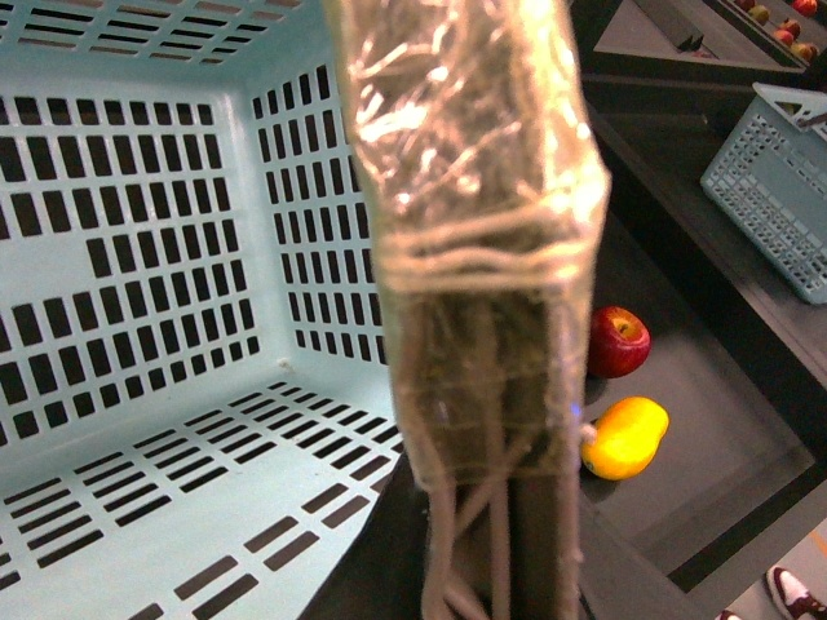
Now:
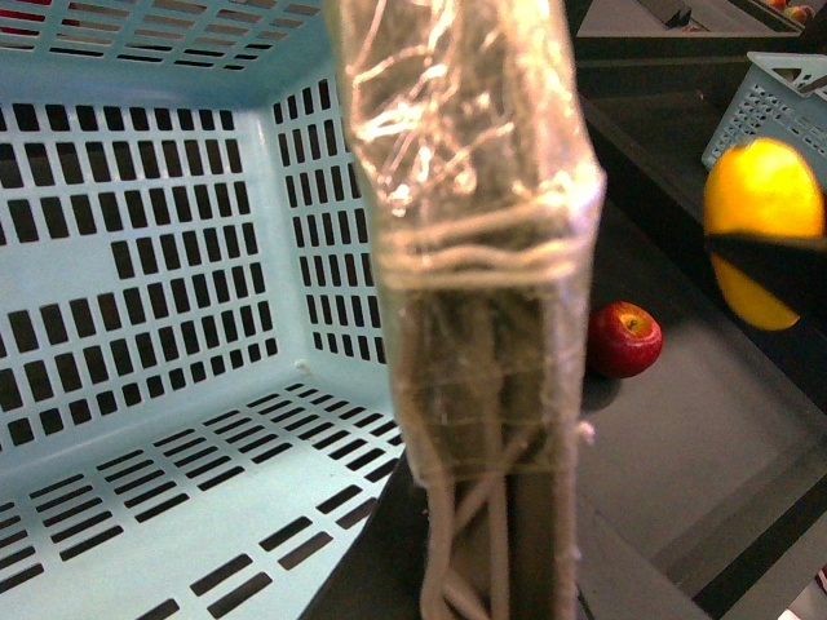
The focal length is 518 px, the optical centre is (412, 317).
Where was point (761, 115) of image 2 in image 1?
[760, 145]
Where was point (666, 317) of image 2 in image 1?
[654, 325]
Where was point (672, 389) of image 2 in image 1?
[654, 393]
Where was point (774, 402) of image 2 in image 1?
[747, 414]
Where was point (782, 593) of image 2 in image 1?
[737, 582]
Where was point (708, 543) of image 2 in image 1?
[675, 535]
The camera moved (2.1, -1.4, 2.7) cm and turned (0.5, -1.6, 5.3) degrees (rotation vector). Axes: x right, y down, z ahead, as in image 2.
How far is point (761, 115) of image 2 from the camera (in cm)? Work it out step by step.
Match in image 1: (760, 145)
Lens distortion: small
Without the rotation = (760, 145) rotated by (-0.5, 1.6, -5.3) degrees = (763, 114)
Parallax in x = 763 - 761 = 2 px, too small to triangulate
Estimated depth ≈ 83.3 cm
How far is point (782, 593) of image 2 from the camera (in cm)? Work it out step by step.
Match in image 1: (737, 582)
Lens distortion: small
Without the rotation = (737, 582) rotated by (-0.5, 1.6, -5.3) degrees = (783, 560)
Parallax in y = 560 - 593 = -33 px
Pixels from centre = 560 - 317 = 243 px
Depth = (focal length * move down - pixels from centre * move ahead) / parallax = (518 * (-1.4) - 243 * 2.7) / (-33) = (-725.2 - 656.1) / (-33) = -1381.3 / (-33) = 41.9 cm
